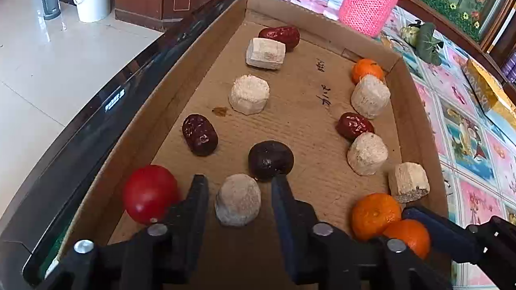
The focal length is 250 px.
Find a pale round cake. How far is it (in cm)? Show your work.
Location: (238, 200)
Edges: (215, 200), (261, 200)
Size in the image = 261 - 215 = 46 px
True size ≈ 2.3 cm
Depth = focal length · true size / size in the image = 250 · 2.3 / 46 = 12.5 cm
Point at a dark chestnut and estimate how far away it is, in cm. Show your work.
Location: (270, 160)
Edges: (248, 167), (292, 152)
Size in the image = √((292 - 248)² + (167 - 152)²) = 46 px
True size ≈ 2.8 cm
Depth = focal length · true size / size in the image = 250 · 2.8 / 46 = 15.2 cm
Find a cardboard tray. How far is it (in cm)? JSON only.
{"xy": [320, 28], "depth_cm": 26.7}
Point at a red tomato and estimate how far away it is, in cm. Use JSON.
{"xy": [149, 192], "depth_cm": 10.8}
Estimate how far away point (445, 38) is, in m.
0.490
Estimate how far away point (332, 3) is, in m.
0.419
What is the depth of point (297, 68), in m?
0.236
